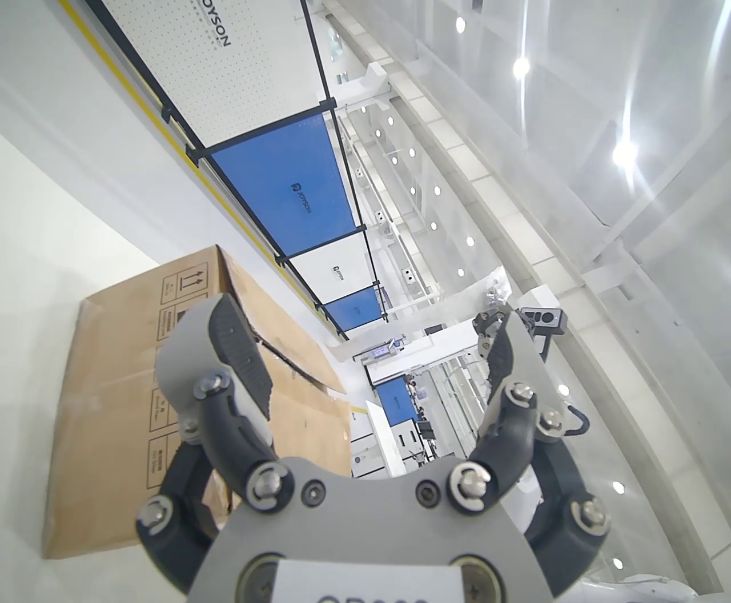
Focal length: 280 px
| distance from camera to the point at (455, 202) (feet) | 32.2 |
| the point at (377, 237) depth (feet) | 34.8 |
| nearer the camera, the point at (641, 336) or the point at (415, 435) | point at (415, 435) |
